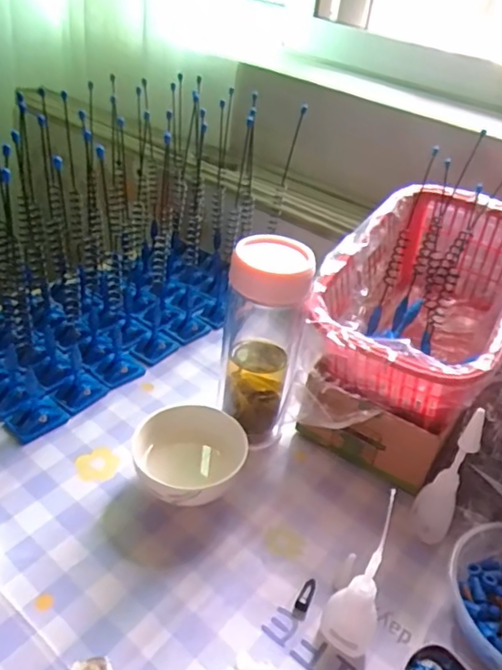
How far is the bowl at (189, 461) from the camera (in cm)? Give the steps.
Endpoints: (131, 451), (248, 451)
Actual span ≈ 9.5 cm
Span in the image = 248 − 131 = 117 px
Focal length ≈ 570 px
Distance from the camera = focal length × actual span / span in the image = 570 × 9.5 / 117 = 46.3 cm
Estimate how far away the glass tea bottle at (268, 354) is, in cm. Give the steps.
Endpoints: (293, 239), (251, 447)
Actual span ≈ 18.3 cm
Span in the image = √((293 − 251)² + (447 − 239)²) = 212 px
Distance from the camera = focal length × actual span / span in the image = 570 × 18.3 / 212 = 49.2 cm
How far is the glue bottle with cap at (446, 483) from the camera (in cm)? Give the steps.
Endpoints: (479, 407), (427, 544)
Actual span ≈ 11.0 cm
Span in the image = √((479 − 427)² + (544 − 407)²) = 147 px
Distance from the camera = focal length × actual span / span in the image = 570 × 11.0 / 147 = 42.7 cm
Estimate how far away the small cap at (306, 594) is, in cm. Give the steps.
Endpoints: (312, 578), (298, 612)
Actual span ≈ 2.6 cm
Span in the image = √((312 − 298)² + (612 − 578)²) = 37 px
Distance from the camera = focal length × actual span / span in the image = 570 × 2.6 / 37 = 40.1 cm
